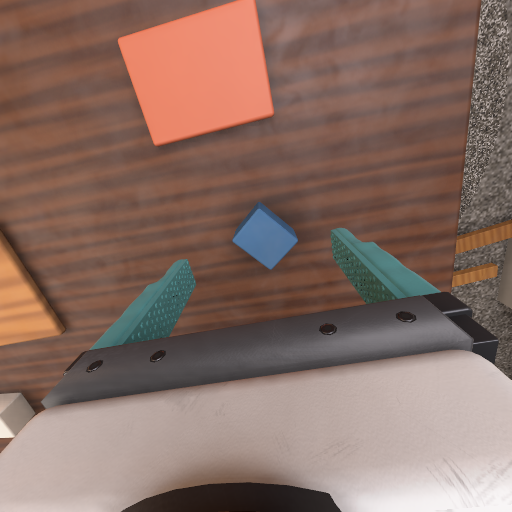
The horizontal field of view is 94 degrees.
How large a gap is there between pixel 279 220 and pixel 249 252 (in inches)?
2.10

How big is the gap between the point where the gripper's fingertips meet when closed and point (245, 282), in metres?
0.16

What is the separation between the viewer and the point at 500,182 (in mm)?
1018

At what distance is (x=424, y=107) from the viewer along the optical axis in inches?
10.07

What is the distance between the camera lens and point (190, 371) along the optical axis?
0.06 m

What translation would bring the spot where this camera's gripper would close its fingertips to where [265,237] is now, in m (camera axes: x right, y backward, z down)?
(0.008, -0.083, -0.023)

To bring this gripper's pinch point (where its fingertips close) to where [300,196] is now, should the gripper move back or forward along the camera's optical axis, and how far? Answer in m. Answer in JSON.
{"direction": "forward", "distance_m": 0.109}

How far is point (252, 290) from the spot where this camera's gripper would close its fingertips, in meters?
0.17

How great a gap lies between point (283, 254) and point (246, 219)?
60 mm

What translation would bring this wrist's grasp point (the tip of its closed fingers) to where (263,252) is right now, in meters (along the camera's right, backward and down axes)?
(0.006, -0.090, -0.006)

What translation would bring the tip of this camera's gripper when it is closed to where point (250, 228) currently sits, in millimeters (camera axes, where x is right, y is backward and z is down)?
(-9, -80, -33)

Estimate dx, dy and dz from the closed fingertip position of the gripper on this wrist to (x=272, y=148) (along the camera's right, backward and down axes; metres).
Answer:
(0.016, -0.089, -0.126)

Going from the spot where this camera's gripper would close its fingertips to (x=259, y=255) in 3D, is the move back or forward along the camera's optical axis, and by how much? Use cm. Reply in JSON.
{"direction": "forward", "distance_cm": 9.2}

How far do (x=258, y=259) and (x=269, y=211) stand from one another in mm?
60

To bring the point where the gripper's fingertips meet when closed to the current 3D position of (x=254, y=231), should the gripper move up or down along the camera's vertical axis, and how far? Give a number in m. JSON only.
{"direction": "up", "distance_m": 0.030}

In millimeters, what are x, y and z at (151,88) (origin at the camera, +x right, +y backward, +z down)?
(-109, -248, -174)

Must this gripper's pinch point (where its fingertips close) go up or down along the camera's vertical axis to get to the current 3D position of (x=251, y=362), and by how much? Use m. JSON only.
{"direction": "down", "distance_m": 0.025}

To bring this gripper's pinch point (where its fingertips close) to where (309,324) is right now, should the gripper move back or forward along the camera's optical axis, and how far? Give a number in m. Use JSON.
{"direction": "back", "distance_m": 0.116}

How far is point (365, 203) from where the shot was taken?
296 mm

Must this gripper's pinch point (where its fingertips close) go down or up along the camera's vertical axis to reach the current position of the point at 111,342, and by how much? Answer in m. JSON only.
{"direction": "down", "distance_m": 0.035}
